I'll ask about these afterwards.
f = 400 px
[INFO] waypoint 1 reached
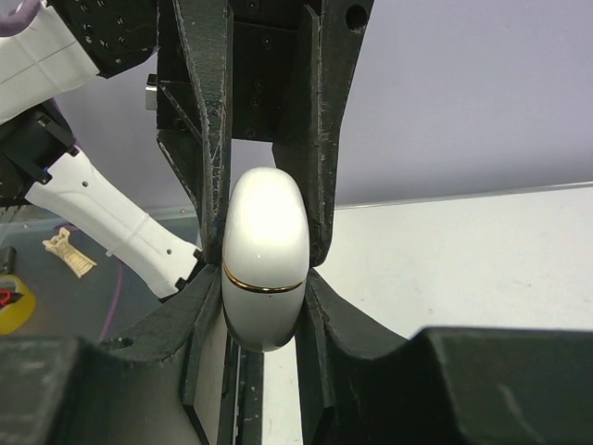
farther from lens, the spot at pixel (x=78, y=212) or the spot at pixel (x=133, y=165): spot at pixel (x=133, y=165)
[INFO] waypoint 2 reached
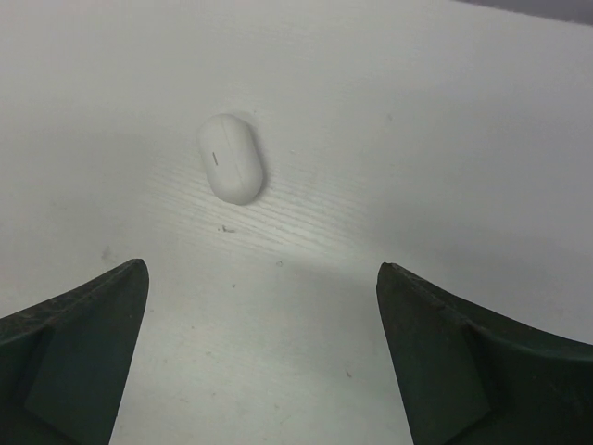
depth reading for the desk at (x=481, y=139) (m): 0.28
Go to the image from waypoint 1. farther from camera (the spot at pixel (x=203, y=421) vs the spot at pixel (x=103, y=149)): spot at pixel (x=103, y=149)
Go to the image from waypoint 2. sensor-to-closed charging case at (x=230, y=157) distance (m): 0.28
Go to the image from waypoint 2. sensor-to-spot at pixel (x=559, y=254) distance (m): 0.27
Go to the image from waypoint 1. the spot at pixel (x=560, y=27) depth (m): 0.59
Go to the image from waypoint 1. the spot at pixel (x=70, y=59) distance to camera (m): 0.28
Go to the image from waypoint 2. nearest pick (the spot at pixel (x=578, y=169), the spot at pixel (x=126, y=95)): spot at pixel (x=578, y=169)
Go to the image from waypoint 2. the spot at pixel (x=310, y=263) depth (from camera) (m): 0.29
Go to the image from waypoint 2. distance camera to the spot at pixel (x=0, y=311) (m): 0.33
